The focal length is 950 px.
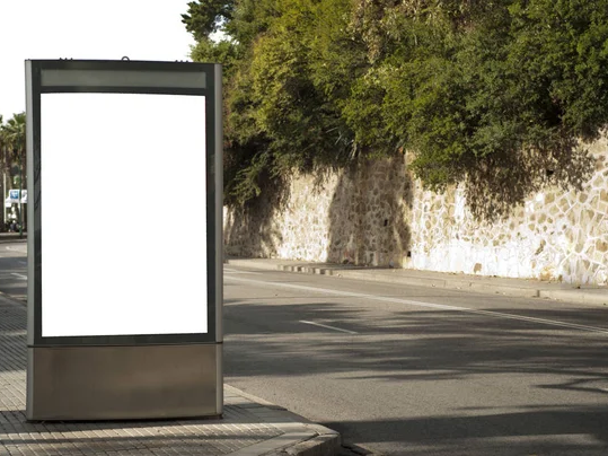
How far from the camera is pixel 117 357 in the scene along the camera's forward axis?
6.86 meters

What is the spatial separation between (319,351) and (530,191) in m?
12.6

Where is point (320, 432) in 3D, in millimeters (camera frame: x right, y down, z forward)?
(120, 1454, 6778)

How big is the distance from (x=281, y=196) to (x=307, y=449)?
1236 inches

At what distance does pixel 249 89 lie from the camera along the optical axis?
35.3m

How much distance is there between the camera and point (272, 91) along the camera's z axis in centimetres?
3185

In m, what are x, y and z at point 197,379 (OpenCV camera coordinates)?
(-0.78, 1.12, 7.02)

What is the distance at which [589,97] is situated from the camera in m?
19.4

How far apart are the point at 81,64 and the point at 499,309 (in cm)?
1129

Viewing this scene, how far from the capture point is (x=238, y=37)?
39892 millimetres

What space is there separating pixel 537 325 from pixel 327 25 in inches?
676

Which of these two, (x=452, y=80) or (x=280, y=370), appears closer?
(x=280, y=370)

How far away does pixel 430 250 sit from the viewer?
89.4 feet

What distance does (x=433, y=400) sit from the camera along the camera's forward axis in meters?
8.51

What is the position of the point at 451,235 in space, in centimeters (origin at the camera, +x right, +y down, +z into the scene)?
(404, 20, 2612)

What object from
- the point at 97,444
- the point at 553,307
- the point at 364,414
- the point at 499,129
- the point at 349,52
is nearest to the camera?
the point at 97,444

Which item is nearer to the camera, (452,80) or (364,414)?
(364,414)

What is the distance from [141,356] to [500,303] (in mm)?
12191

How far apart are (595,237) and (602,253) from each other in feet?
1.40

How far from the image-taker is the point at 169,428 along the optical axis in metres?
6.83

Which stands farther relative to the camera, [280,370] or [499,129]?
[499,129]

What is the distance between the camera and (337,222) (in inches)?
1301

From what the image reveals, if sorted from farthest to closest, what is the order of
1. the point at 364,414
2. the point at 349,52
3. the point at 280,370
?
the point at 349,52 > the point at 280,370 > the point at 364,414
